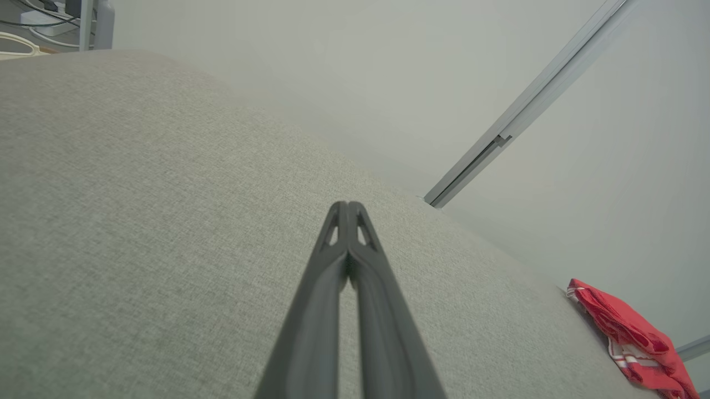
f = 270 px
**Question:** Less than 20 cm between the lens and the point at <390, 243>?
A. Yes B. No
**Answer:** B

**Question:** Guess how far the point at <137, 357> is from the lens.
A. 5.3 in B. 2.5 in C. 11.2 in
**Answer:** A

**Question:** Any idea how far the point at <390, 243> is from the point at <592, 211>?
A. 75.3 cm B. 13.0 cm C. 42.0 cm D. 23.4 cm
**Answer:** A

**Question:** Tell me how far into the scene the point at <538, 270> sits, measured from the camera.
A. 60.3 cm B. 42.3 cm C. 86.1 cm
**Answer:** C

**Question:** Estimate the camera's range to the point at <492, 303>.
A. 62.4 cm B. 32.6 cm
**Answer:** B

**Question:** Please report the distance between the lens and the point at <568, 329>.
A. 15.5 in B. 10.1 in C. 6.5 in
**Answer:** A

